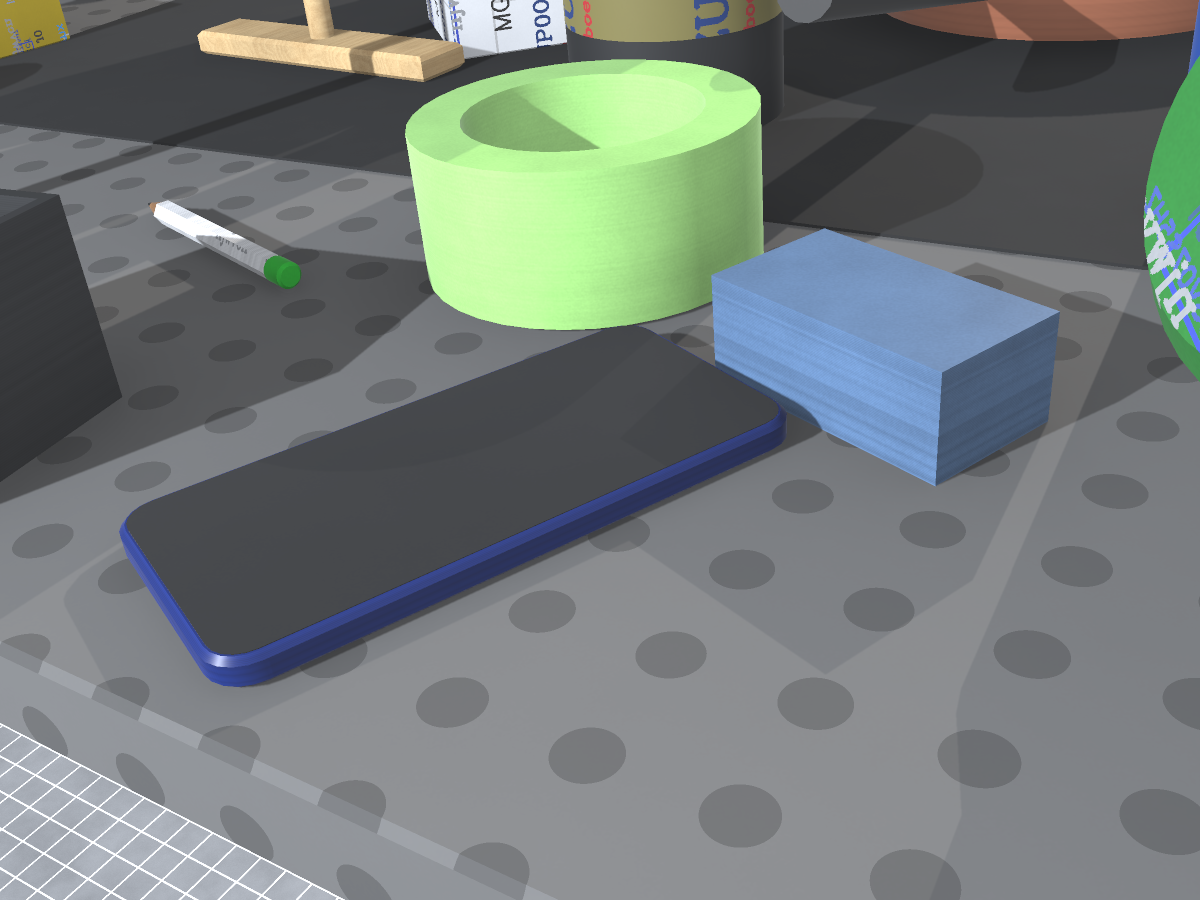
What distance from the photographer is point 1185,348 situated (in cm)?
19.8

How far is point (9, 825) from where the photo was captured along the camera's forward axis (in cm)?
107.5

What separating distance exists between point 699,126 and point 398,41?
0.309 m

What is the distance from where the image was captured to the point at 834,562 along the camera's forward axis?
0.282 m

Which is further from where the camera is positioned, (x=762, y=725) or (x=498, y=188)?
(x=498, y=188)

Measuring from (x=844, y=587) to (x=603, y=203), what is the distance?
0.142 metres

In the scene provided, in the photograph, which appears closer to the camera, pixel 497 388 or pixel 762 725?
pixel 762 725

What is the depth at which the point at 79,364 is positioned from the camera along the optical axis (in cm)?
35.9

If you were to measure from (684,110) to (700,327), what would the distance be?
87 millimetres

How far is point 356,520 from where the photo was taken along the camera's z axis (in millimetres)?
296

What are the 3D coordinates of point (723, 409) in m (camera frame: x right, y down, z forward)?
(0.030, -0.010, 0.325)

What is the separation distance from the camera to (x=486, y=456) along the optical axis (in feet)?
1.034

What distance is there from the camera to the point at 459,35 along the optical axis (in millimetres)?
644

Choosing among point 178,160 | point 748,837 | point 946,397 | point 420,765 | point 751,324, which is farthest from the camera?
point 178,160

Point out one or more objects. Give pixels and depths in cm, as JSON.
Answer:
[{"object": "pencil", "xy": [228, 244], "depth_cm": 44.9}, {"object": "phone", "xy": [436, 498], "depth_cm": 30.1}]

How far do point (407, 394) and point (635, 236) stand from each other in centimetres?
7.8

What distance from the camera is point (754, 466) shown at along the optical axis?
12.47 inches

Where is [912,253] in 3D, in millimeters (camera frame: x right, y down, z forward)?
(98, -62, 414)
